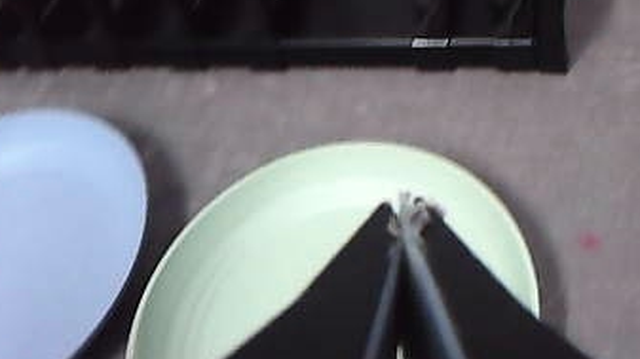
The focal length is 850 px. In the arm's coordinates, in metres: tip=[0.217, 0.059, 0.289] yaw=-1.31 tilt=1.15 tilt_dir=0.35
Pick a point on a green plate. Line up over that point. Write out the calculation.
Green plate: at (302, 261)
Spot straight below the gripper: below the picture
Gap right in the picture ≈ -0.112 m
Gap up in the picture ≈ 0.169 m
Picture right, in the arm's axes = (cos(yaw), sin(yaw)) = (cos(-1.31), sin(-1.31)) = (0.258, -0.966)
Picture up, in the arm's axes = (-sin(yaw), cos(yaw)) = (0.966, 0.258)
Move = gap right × picture right + gap up × picture up = -0.112 × (0.258, -0.966) + 0.169 × (0.966, 0.258) = (0.134, 0.152) m
Target = tip + move = (0.217, 0.059) + (0.134, 0.152) = (0.351, 0.211) m
Distance to move = √(0.134² + 0.152²) = 0.203 m
Already lined up (within 0.02 m)? 0.203 ≥ 0.02, so no
